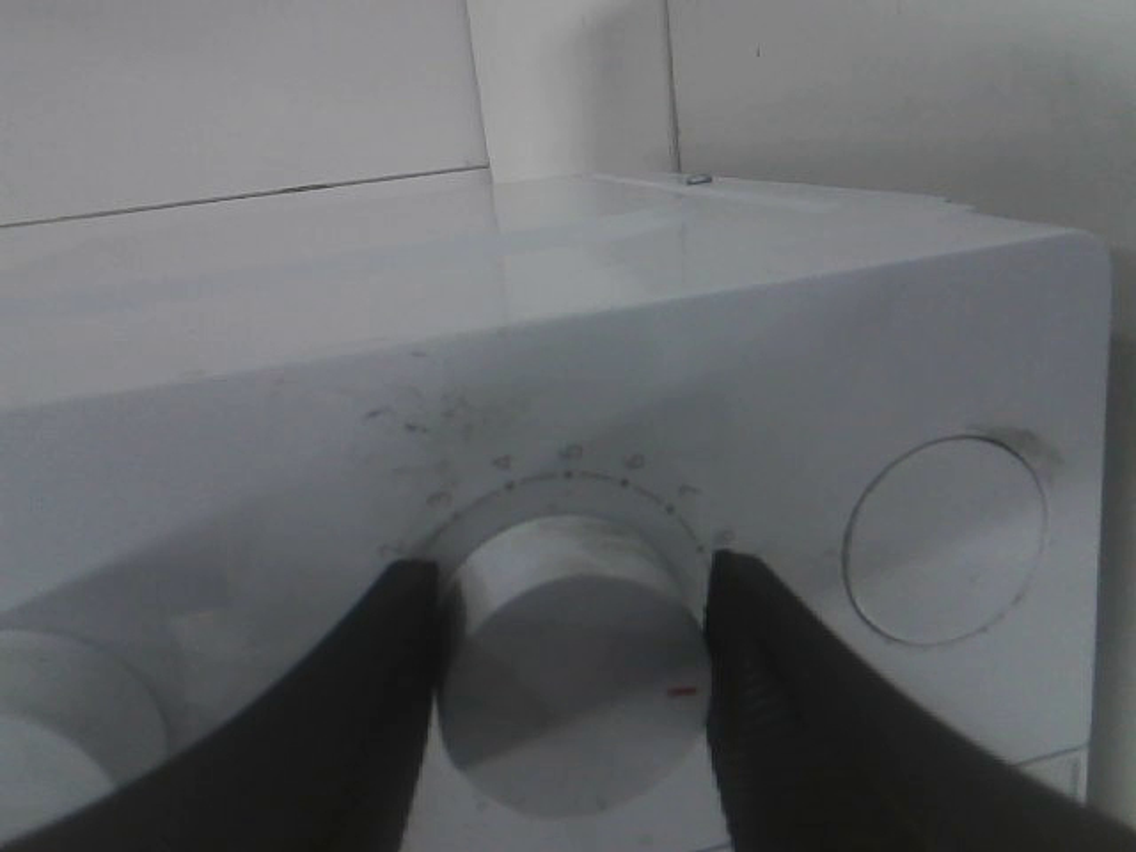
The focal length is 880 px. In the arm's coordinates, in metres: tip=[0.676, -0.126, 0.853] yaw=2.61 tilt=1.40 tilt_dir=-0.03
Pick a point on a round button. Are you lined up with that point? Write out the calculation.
Round button: at (945, 540)
Going straight down, the gripper lands at: (569, 621)
Error right in the picture ≈ -0.006 m (as if seen from straight overhead; perspective puts the point's pixel right of the landing spot)
Error up in the picture ≈ -0.008 m (as if seen from straight overhead; perspective puts the point's pixel above the landing spot)
Picture right, in the arm's axes = (cos(yaw), sin(yaw)) = (cos(2.61), sin(2.61)) = (-0.862, 0.507)
Picture up, in the arm's axes = (-sin(yaw), cos(yaw)) = (-0.507, -0.862)
Move = error right × picture right + error up × picture up = -0.006 × (-0.862, 0.507) + (-0.008) × (-0.507, -0.862) = (0.009, 0.004) m
Goal = tip + move = (0.676, -0.126) + (0.009, 0.004) = (0.685, -0.122) m
Length of the move = √(0.009² + 0.004²) = 0.010 m
Lined up (within 0.02 m)? 0.010 < 0.02, so yes
